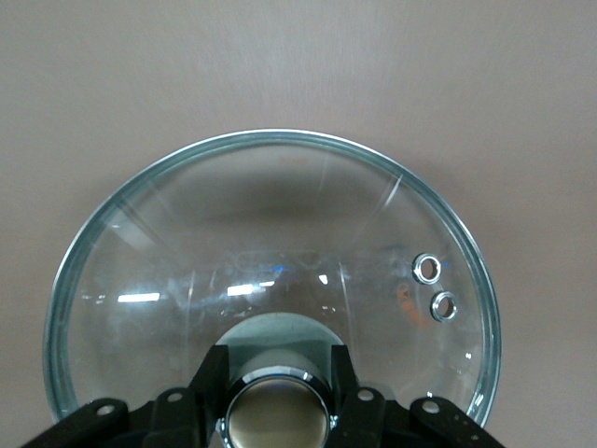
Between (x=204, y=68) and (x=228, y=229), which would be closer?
(x=204, y=68)

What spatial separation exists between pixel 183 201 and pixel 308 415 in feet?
0.434

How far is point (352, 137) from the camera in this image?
0.666 feet

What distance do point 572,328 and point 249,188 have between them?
0.790 feet

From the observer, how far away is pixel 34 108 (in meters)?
0.192

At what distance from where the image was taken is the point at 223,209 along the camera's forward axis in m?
0.211

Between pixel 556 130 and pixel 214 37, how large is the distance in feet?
0.648

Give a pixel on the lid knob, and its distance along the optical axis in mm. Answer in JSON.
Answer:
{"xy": [275, 410], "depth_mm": 133}

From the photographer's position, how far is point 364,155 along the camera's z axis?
20.1cm

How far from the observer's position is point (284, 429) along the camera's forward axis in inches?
5.23

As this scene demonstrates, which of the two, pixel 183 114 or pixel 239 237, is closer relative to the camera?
pixel 183 114

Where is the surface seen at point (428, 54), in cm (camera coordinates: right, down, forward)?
(6.8, -9.2, 19.1)

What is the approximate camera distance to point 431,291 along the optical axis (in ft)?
0.722

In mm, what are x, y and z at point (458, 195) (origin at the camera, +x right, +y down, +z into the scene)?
(94, -20, 216)

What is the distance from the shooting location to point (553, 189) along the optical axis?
217 mm

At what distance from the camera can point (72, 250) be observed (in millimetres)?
185

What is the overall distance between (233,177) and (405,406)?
176 mm
